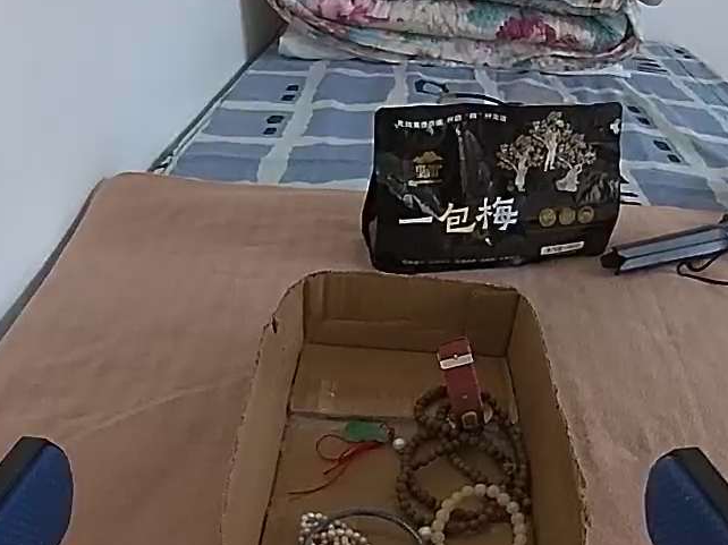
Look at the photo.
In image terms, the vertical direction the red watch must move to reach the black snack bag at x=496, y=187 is up.
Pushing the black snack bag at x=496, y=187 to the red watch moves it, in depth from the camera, closer
